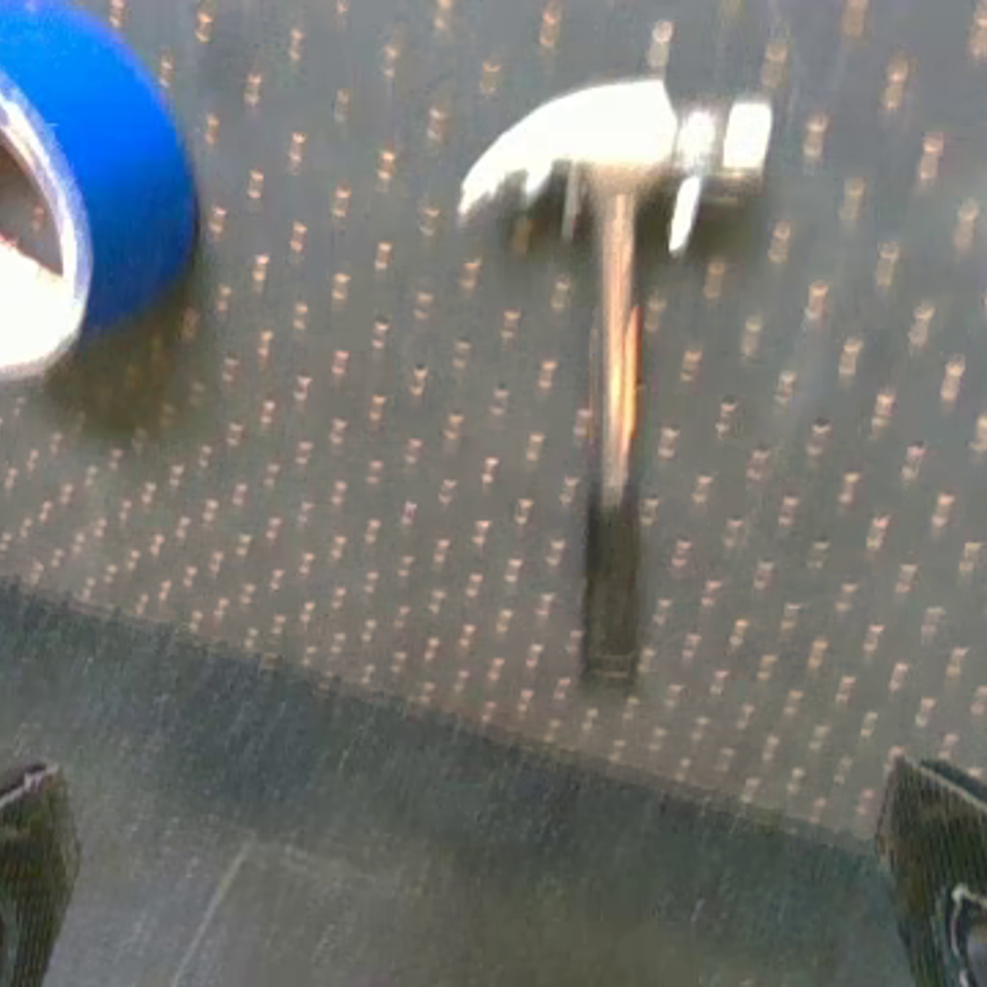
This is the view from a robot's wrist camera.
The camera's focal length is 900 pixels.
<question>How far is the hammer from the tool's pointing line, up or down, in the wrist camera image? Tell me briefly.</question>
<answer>Move 47 mm up.</answer>
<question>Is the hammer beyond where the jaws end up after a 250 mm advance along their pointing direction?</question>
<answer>Nope</answer>
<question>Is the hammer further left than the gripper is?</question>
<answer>Nope</answer>
